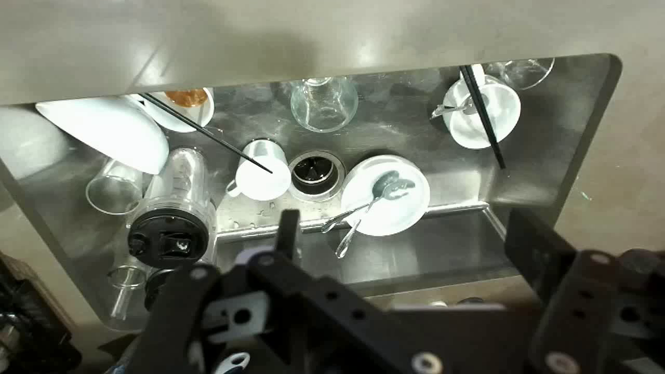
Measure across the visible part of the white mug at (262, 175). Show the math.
True size ≈ 10.0 cm
Endpoints: (252, 199), (277, 144)
Apparent size = √((277 - 252)² + (199 - 144)²) = 60 px
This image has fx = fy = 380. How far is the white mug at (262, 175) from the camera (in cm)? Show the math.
Depth = focal length × true size / apparent size = 380 × 10.0 / 60 = 63.3 cm
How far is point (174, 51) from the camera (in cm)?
36.5
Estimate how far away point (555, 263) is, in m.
0.127
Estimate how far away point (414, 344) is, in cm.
7.4
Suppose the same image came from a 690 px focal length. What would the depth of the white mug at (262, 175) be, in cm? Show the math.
Depth = focal length × true size / apparent size = 690 × 10.0 / 60 = 115.0 cm
